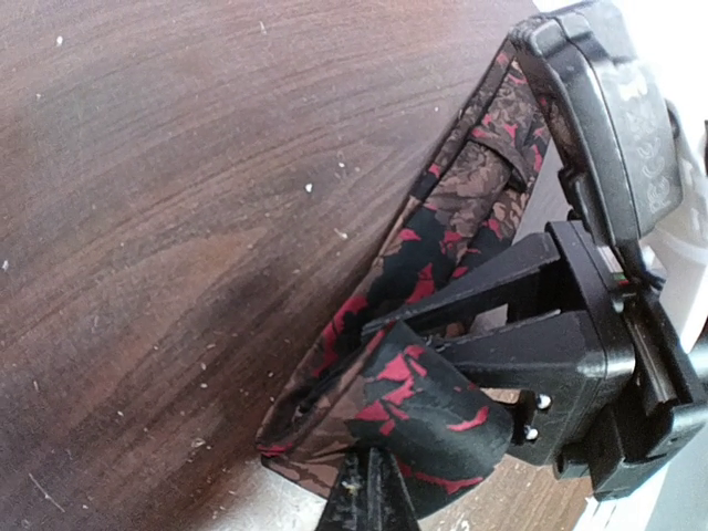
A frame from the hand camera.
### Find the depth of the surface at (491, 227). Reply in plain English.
From the viewpoint of this photo, the surface at (491, 227) is 191 millimeters away.

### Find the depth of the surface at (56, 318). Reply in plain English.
From the viewpoint of this photo, the surface at (56, 318) is 100 millimeters away.

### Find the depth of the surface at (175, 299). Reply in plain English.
From the viewpoint of this photo, the surface at (175, 299) is 122 millimeters away.

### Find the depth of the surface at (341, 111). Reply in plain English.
From the viewpoint of this photo, the surface at (341, 111) is 175 millimeters away.

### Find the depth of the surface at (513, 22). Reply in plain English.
From the viewpoint of this photo, the surface at (513, 22) is 309 millimeters away.

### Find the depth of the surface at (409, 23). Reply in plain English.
From the viewpoint of this photo, the surface at (409, 23) is 222 millimeters away.

